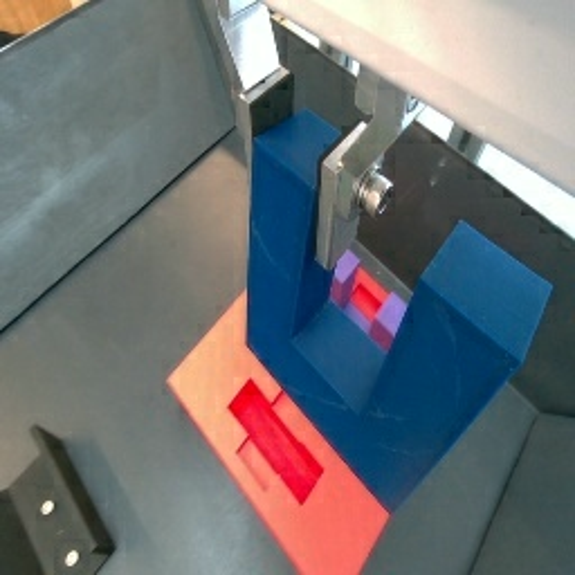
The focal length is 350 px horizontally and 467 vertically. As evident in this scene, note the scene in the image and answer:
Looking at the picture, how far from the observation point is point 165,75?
1.760 ft

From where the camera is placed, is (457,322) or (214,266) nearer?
(457,322)

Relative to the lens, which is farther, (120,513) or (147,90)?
(147,90)

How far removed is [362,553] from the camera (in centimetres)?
31.0

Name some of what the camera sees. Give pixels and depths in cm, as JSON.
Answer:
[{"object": "board", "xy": [248, 394], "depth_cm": 39.1}]

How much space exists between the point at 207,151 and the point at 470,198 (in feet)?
1.297

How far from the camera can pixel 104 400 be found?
0.418 m

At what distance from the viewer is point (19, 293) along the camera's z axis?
0.454 meters

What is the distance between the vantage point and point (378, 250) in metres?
0.499

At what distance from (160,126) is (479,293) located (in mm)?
532

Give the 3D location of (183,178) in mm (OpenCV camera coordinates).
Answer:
(-156, -129, 555)

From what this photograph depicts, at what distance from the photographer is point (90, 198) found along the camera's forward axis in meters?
0.491

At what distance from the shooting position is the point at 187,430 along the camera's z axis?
0.405 m

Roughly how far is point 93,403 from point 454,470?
423 millimetres

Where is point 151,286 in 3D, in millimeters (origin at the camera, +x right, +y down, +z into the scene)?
(-178, -1, 479)

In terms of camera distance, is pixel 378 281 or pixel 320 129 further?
pixel 378 281

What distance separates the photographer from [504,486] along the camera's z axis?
0.383 metres

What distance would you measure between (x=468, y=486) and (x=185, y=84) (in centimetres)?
56.7
